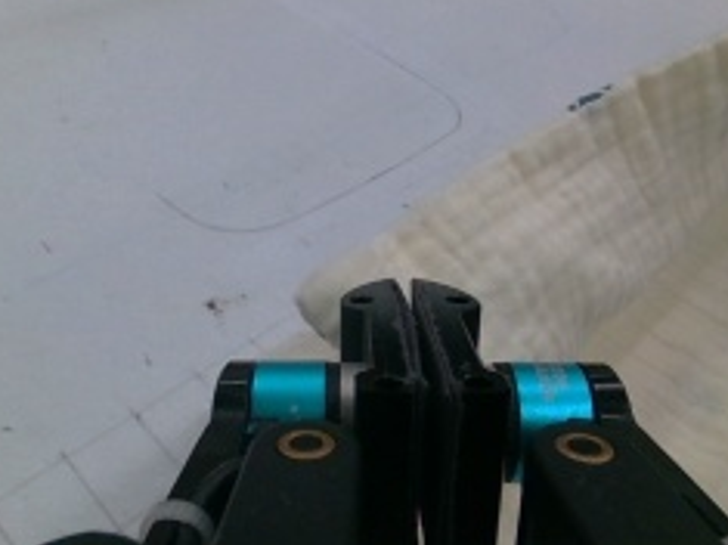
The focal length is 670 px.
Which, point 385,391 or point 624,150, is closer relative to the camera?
point 385,391

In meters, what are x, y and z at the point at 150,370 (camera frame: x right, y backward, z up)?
(-0.059, -0.180, -0.027)

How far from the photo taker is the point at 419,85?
0.329 metres

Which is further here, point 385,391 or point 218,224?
point 218,224

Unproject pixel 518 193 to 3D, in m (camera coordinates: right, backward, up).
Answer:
(0.039, -0.175, 0.020)

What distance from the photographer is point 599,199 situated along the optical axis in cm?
19.1

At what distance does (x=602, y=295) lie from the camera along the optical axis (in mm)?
191

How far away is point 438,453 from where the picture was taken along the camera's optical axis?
80 millimetres

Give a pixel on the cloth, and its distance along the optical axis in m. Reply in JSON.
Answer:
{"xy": [673, 168], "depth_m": 0.206}

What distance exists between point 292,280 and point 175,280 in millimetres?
37

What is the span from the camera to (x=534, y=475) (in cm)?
6.8

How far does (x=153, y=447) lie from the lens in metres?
0.163

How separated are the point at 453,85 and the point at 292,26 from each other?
0.091 metres

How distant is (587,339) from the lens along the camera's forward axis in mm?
197

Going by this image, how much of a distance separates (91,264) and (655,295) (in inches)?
7.47

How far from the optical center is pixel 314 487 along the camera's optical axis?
0.062 m

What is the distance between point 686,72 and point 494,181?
0.245 feet

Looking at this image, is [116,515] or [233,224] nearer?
[116,515]
